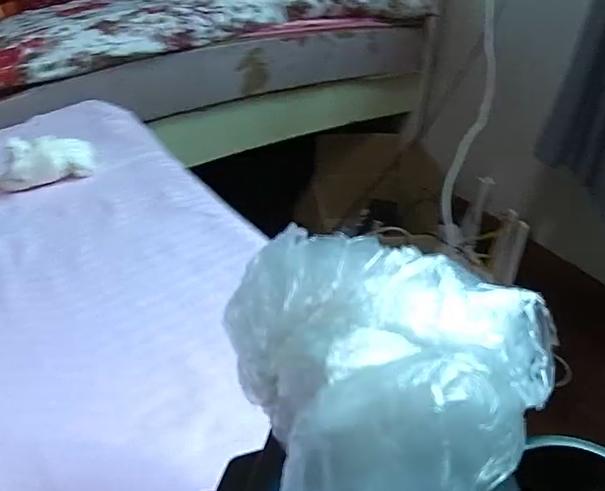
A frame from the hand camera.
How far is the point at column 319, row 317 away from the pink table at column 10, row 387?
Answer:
Somewhere around 19.7 cm.
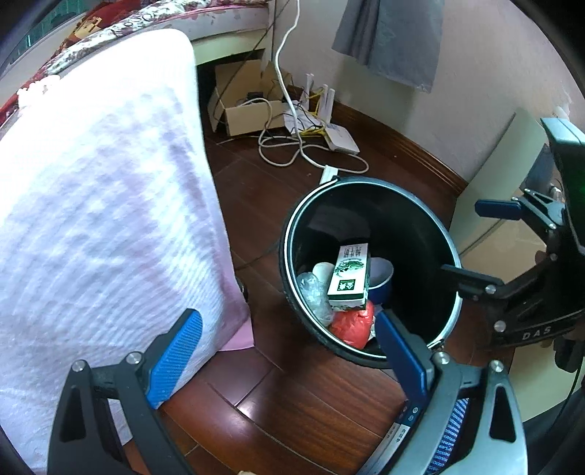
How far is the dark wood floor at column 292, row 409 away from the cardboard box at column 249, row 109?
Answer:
Somewhere around 81.2 cm.
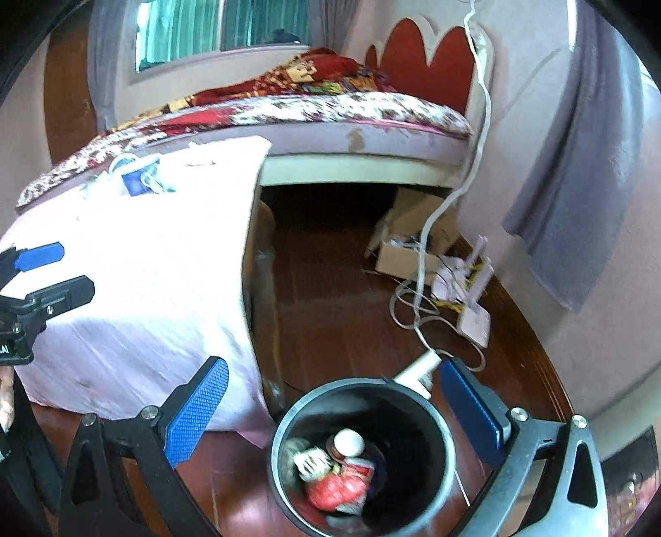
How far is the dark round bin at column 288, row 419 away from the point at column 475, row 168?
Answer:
Somewhere around 93.9 cm.
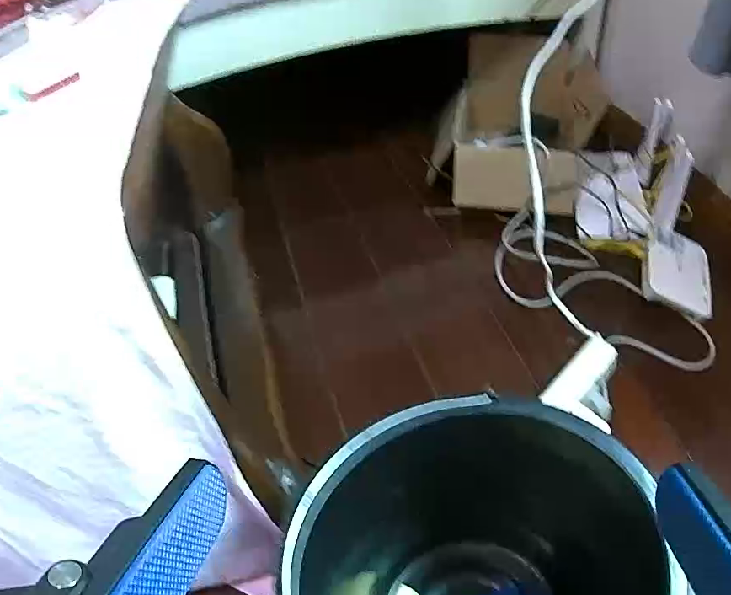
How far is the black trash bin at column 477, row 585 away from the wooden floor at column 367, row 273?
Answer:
Somewhere around 46.1 cm.
